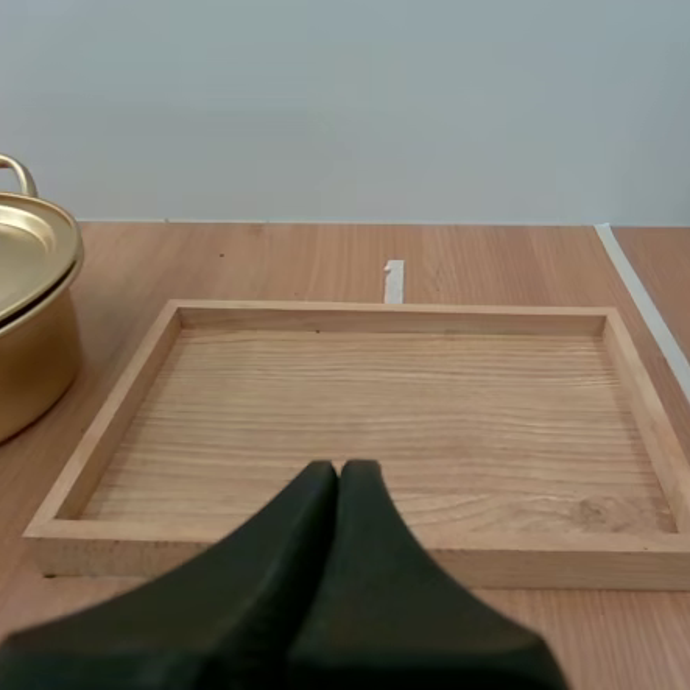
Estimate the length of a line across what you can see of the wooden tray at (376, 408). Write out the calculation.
Actual span ≈ 25.9 cm
Edge pixels: (83, 438), (681, 451)
Span in the image = √((681 − 83)² + (451 − 438)²) = 598 px
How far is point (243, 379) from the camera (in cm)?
31.6
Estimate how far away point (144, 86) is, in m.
0.422
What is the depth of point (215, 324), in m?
0.349
